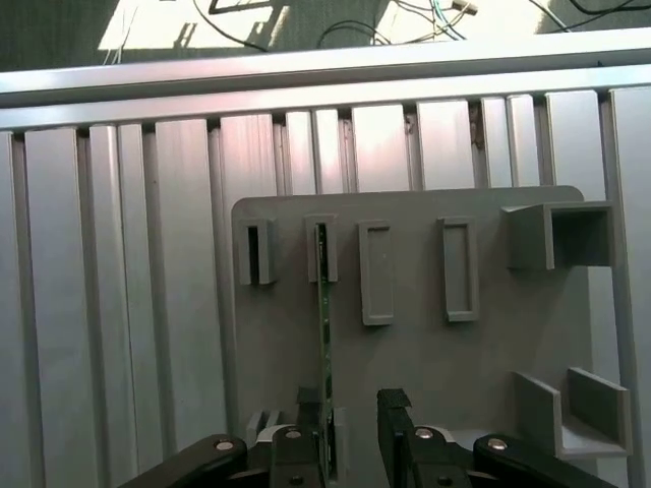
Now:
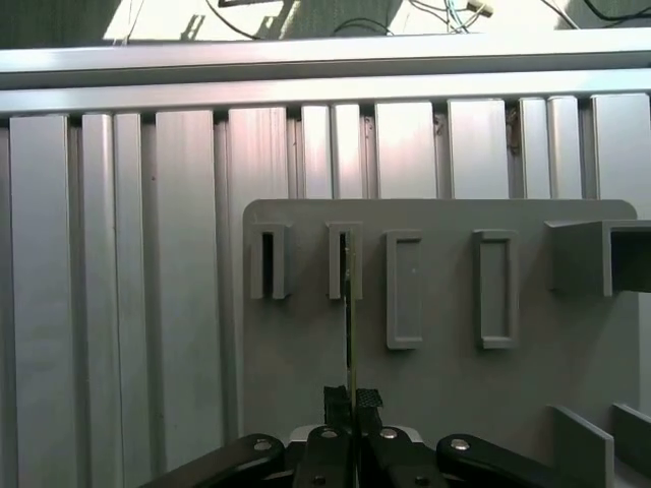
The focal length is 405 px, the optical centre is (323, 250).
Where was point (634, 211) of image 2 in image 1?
[580, 195]
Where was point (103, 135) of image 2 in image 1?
[108, 145]
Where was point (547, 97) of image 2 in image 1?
[506, 96]
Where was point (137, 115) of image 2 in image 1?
[139, 125]
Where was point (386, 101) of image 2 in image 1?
[361, 105]
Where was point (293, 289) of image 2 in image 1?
[278, 275]
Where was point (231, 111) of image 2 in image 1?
[222, 119]
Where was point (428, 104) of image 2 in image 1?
[399, 106]
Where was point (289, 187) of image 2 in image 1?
[277, 185]
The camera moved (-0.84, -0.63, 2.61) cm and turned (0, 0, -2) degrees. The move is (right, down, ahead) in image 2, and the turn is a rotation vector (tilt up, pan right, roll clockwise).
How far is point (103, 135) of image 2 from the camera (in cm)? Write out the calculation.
Same point in image 1: (108, 145)
Lens distortion: small
Without the rotation = (108, 145) rotated by (0, 0, 2) degrees = (112, 138)
Shift in x = 112 − 103 = 9 px, too small to triangulate
Depth by eye ≈ 21.7 cm
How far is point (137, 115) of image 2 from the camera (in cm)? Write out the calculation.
Same point in image 1: (139, 125)
Lens distortion: small
Without the rotation = (139, 125) rotated by (0, 0, 2) degrees = (143, 119)
Shift in x = 143 − 137 = 6 px, too small to triangulate
Depth by eye ≈ 21.8 cm
